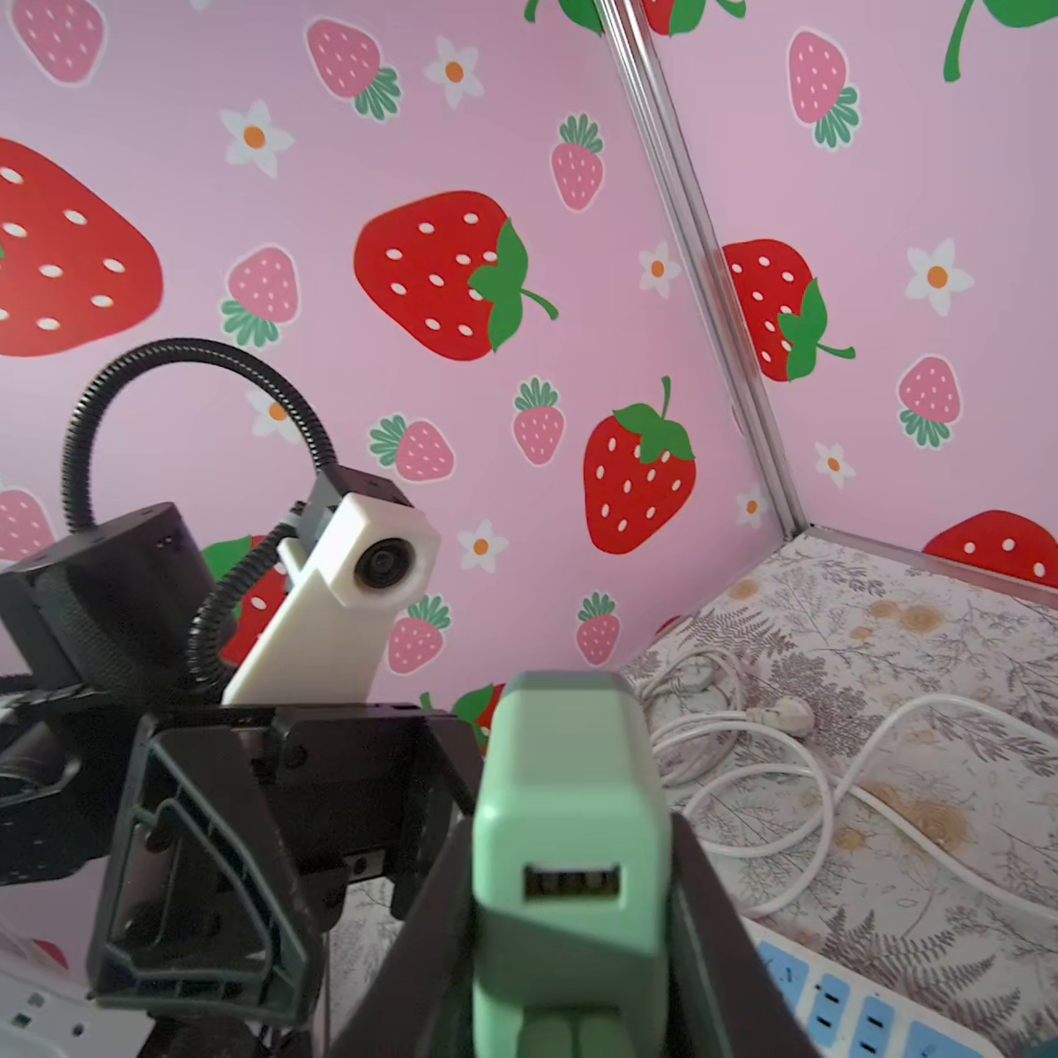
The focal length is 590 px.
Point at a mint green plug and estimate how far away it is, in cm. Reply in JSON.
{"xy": [574, 817], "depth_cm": 7.7}
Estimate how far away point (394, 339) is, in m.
0.646
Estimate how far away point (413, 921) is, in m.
0.073
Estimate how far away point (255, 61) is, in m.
0.561
